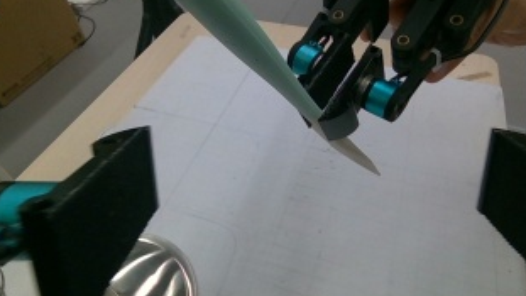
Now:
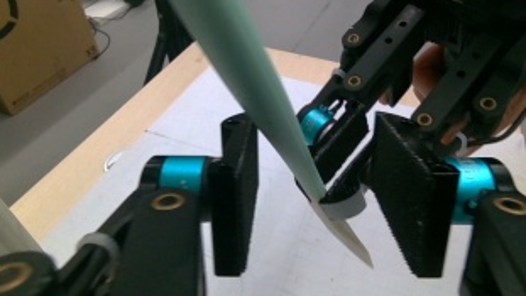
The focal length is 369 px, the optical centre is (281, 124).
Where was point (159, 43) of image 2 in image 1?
[145, 24]
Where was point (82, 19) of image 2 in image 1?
[64, 5]
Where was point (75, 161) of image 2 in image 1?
[68, 140]
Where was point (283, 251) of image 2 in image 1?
[273, 208]
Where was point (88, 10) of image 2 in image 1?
out of view
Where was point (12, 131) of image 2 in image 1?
[5, 122]
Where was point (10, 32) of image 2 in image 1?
out of view
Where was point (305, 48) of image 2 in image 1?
[292, 21]
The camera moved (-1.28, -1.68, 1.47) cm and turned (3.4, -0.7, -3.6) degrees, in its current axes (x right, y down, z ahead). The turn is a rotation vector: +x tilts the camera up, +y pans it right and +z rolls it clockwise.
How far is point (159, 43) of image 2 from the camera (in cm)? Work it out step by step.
Same point in image 1: (145, 24)
Lens distortion: small
Corrected for the turn = (145, 24) rotated by (-3.4, 0.7, 3.6) degrees = (158, 40)
Parallax in y = 40 - 43 = -3 px, too small to triangulate
Estimated depth: about 143.2 cm
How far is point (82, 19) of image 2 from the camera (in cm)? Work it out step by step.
Same point in image 1: (64, 5)
Lens distortion: small
Corrected for the turn = (64, 5) rotated by (-3.4, 0.7, 3.6) degrees = (81, 17)
Parallax in y = 17 - 19 = -2 px, too small to triangulate
Estimated depth: about 168.1 cm
